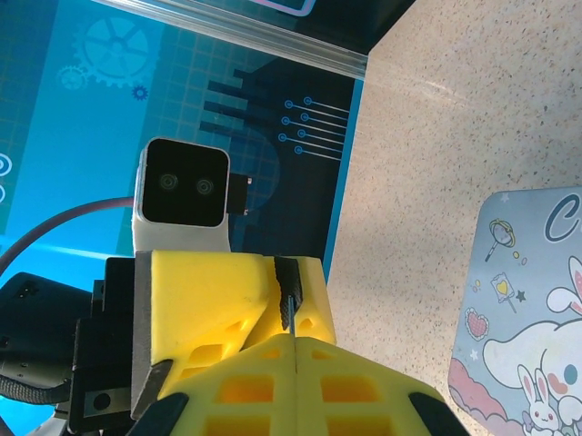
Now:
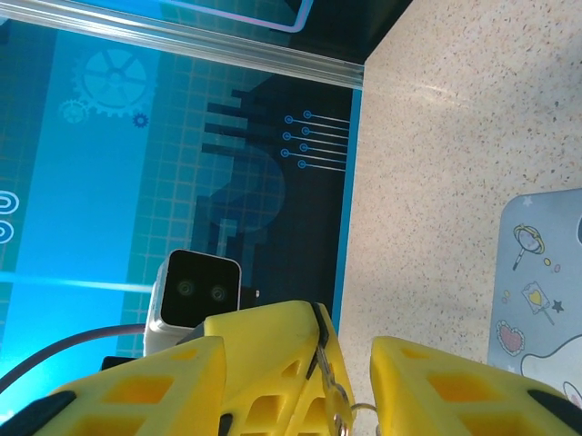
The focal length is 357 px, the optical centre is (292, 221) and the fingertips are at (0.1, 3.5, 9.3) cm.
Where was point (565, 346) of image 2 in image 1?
[523, 332]
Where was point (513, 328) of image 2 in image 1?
[480, 315]
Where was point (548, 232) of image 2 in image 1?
[520, 228]
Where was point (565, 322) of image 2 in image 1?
[525, 311]
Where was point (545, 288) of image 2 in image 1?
[511, 279]
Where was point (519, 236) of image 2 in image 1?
[494, 230]
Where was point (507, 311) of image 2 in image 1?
[477, 299]
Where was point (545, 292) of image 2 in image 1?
[511, 283]
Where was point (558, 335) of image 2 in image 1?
[519, 322]
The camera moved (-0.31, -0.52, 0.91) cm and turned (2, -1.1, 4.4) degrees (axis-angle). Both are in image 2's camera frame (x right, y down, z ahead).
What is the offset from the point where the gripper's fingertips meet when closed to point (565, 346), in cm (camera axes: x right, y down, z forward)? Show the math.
Same point in image 1: (523, 332)
Lens distortion: small
With the camera's turn undone = (523, 332) rotated by (-2, 1.1, -4.4) degrees = (544, 329)
Parallax in x = 544 − 565 = -21 px
Pixels from centre = 544 − 292 = 252 px
Depth = (focal length × move right − pixels from centre × move ahead) / parallax = (357 × (-0.31) − 252 × 0.91) / (-21) = (-110.67 − 229.32) / (-21) = -339.99 / (-21) = 16.2 cm
Right of the camera ≈ 12.6 cm
Down from the camera ≈ 5.8 cm
Offset = (right, down, depth) − fingertips = (12.6, 5.8, 16.2) − (0.1, 3.5, 9.3) = (12.5, 2.3, 6.9) cm
Between the fingers? no
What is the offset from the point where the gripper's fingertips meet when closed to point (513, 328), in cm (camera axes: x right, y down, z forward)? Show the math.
Same point in image 1: (480, 315)
Lens distortion: small
With the camera's turn undone = (480, 315) rotated by (-2, 1.1, -4.4) degrees = (498, 314)
Parallax in x = 498 − 513 = -15 px
Pixels from centre = 498 − 292 = 206 px
Depth = (focal length × move right − pixels from centre × move ahead) / parallax = (357 × (-0.31) − 206 × 0.91) / (-15) = (-110.67 − 187.46) / (-15) = -298.13 / (-15) = 19.9 cm
Right of the camera ≈ 12.5 cm
Down from the camera ≈ 6.0 cm
Offset = (right, down, depth) − fingertips = (12.5, 6.0, 19.9) − (0.1, 3.5, 9.3) = (12.4, 2.5, 10.6) cm
Between the fingers? no
